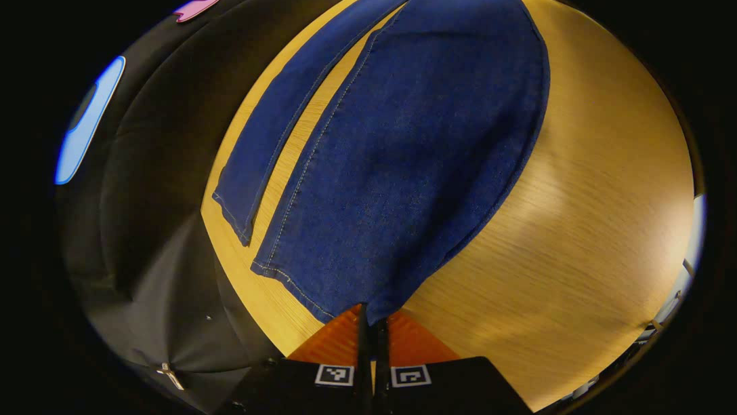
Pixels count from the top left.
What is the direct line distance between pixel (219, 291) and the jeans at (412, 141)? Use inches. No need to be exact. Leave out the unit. 21
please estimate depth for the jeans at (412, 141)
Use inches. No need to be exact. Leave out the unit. 5
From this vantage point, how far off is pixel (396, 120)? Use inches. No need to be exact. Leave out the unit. 6
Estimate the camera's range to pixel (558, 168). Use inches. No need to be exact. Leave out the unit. 3
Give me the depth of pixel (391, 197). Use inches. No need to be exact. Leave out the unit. 6
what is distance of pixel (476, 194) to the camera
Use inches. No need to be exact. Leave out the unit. 4
